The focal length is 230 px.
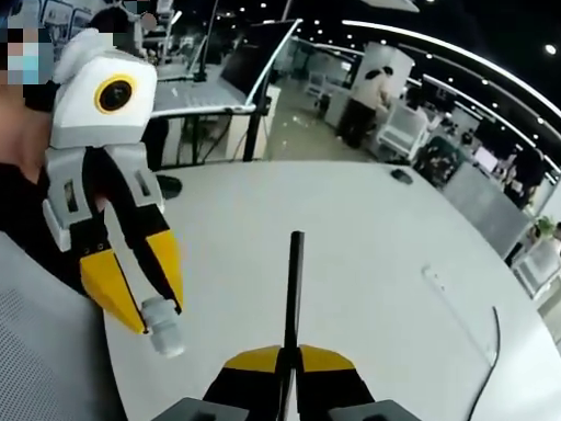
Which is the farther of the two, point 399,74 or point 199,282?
point 399,74

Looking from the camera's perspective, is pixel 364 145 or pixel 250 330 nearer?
pixel 250 330

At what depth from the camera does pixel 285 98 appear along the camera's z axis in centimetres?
471.8

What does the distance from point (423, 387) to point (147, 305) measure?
381 millimetres

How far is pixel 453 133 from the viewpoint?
278.7cm

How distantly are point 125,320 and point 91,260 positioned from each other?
0.04m

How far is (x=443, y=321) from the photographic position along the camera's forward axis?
33.4 centimetres

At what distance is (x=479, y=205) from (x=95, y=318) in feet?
4.17

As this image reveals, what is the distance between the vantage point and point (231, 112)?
484 millimetres

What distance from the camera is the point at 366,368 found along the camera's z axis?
24.6cm

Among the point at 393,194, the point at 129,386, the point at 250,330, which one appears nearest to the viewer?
the point at 129,386

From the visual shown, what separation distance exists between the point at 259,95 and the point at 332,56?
4.96 m

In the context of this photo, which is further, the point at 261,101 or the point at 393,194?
the point at 393,194

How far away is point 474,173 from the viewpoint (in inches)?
30.17

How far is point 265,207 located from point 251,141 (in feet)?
1.13

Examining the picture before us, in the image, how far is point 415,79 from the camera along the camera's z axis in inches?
152.78

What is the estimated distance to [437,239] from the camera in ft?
1.85

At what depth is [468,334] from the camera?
1.029 ft

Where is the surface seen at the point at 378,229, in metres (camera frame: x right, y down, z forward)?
(0.232, 0.042, 0.513)

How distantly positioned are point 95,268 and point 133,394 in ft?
0.64

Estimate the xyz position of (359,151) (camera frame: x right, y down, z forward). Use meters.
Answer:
(1.208, -0.918, 3.345)

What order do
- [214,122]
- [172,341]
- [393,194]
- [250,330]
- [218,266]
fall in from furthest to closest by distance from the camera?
[214,122], [393,194], [218,266], [250,330], [172,341]

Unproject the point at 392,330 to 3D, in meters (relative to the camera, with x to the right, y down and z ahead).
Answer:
(0.181, 0.187, 0.303)
